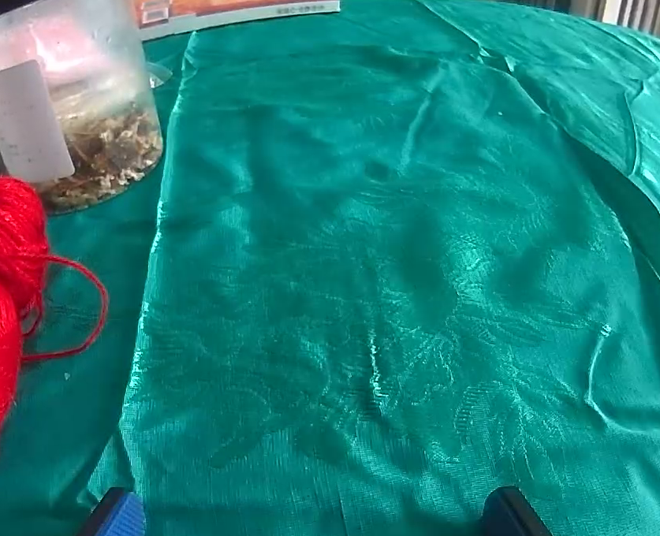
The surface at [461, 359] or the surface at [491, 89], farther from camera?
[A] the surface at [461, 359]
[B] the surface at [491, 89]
[B] the surface at [491, 89]
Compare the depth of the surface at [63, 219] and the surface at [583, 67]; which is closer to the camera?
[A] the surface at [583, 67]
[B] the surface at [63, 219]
[B] the surface at [63, 219]
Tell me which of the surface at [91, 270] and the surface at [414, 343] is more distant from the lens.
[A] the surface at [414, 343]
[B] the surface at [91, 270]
[B] the surface at [91, 270]
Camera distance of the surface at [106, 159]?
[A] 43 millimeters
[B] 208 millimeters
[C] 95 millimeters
[B] 208 millimeters
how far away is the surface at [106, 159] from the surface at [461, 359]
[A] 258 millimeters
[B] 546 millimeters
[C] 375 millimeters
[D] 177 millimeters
[D] 177 millimeters
